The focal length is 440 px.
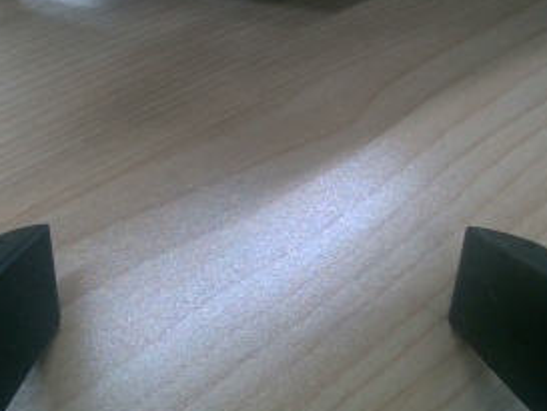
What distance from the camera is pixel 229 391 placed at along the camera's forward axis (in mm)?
113

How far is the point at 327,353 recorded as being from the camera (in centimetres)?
12.2

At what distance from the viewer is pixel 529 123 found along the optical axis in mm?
174

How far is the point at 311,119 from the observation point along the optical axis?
0.17m

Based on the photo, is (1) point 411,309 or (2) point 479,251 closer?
(2) point 479,251

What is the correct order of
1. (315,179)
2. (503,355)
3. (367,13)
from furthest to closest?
(367,13) → (315,179) → (503,355)

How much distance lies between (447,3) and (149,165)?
0.16m

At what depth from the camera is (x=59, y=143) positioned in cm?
15.0

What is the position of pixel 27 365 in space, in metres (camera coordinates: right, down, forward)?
(-0.048, 0.032, 0.079)

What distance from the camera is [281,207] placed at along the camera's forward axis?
0.14m

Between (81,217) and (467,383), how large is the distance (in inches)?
4.84

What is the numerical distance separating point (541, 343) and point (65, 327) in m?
0.11

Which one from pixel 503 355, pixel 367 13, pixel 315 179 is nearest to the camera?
pixel 503 355

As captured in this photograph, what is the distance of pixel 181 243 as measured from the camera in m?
0.13

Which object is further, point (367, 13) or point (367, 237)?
point (367, 13)

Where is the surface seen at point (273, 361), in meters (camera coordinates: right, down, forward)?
(0.000, 0.043, 0.119)

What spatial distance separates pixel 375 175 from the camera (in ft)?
0.51

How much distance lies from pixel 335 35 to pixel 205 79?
6.1cm

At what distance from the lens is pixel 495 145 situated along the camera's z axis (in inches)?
6.58

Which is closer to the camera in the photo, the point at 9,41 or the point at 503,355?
the point at 503,355

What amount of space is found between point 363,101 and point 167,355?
4.63 inches

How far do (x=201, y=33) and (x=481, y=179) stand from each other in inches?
4.90

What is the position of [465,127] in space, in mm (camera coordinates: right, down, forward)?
(70, -29, 171)
